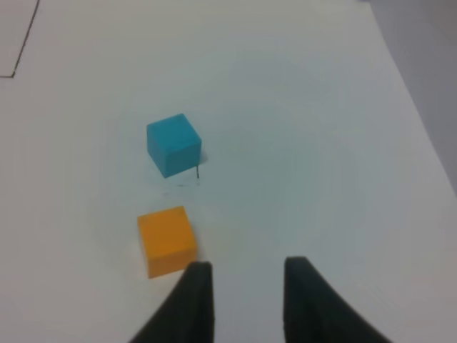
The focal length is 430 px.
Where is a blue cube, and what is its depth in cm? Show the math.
Pixel: (173, 143)
Edges: (165, 118), (183, 171)
Size in pixels = sqrt((183 - 165)^2 + (171 - 118)^2) = 56 px
Real size: about 5.6 cm
Distance from the camera = focal length * real size / size in pixels = 430 * 5.6 / 56 = 43.0 cm
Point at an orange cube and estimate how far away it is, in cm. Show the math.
Pixel: (166, 239)
Edges: (161, 211), (175, 271)
Size in pixels = sqrt((175 - 161)^2 + (271 - 211)^2) = 62 px
Real size: about 5.2 cm
Distance from the camera = focal length * real size / size in pixels = 430 * 5.2 / 62 = 36.1 cm
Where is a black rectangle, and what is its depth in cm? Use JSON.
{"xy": [21, 51], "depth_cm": 53.1}
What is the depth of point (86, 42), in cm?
55.4
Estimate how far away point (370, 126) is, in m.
0.513
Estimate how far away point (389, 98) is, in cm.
54.7
